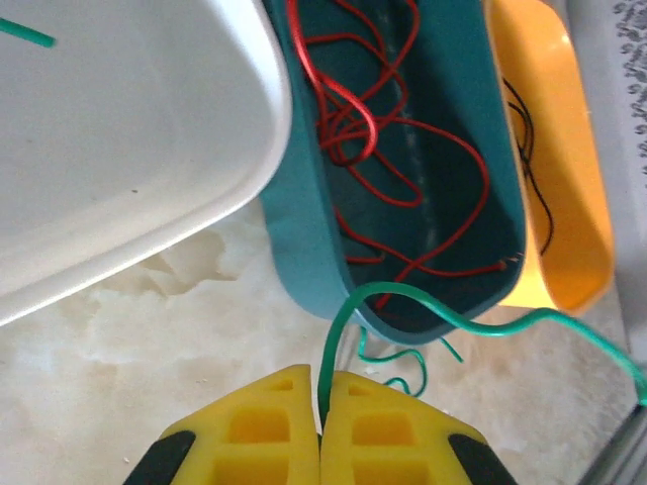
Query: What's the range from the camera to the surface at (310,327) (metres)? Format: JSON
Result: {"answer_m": 0.218}
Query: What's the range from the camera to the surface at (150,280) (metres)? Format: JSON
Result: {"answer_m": 0.169}
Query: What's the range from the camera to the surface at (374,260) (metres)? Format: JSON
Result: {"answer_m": 0.243}
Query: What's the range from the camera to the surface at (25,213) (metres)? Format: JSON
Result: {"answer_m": 0.144}
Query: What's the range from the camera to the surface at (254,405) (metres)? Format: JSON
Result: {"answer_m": 0.072}
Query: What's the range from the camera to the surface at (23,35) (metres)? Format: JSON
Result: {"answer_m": 0.149}
